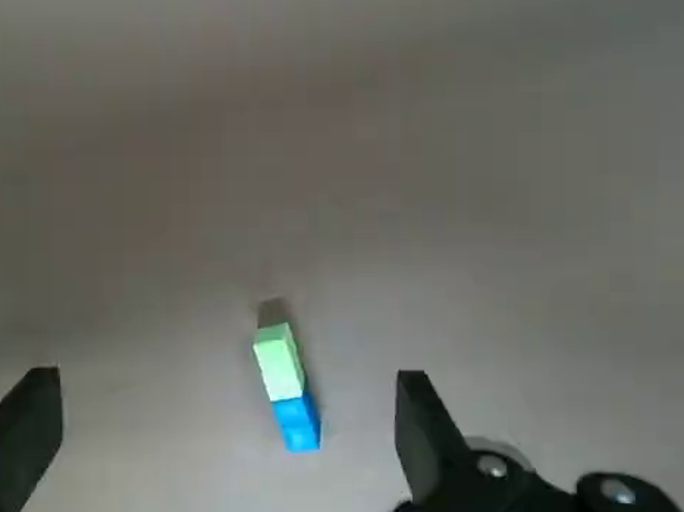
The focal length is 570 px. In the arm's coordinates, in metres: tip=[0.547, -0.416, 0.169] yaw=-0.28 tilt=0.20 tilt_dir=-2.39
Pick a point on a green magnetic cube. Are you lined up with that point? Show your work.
Green magnetic cube: at (275, 344)
Spot straight below the gripper: (285, 192)
Gap right in the picture ~ -0.004 m
Gap up in the picture ~ -0.087 m
Picture right, in the arm's axes = (cos(yaw), sin(yaw)) = (cos(-0.28), sin(-0.28)) = (0.961, -0.276)
Picture up, in the arm's axes = (-sin(yaw), cos(yaw)) = (0.276, 0.961)
Move = gap right * picture right + gap up * picture up = -0.004 * (0.961, -0.276) + (-0.087) * (0.276, 0.961) = (-0.028, -0.083) m
Goal = tip + move = (0.547, -0.416) + (-0.028, -0.083) = (0.519, -0.499) m
Length of the move = sqrt((-0.028)**2 + (-0.083)**2) = 0.088 m
Lined up (within 0.02 m)? 0.088 >= 0.02, so no
